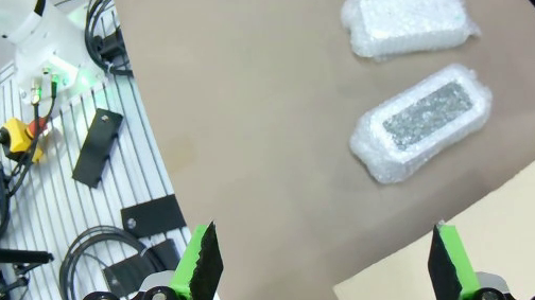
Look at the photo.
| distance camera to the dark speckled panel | 42.1 centimeters. |
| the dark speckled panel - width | 4.0 centimeters. |
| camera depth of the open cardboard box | 30.4 centimeters. |
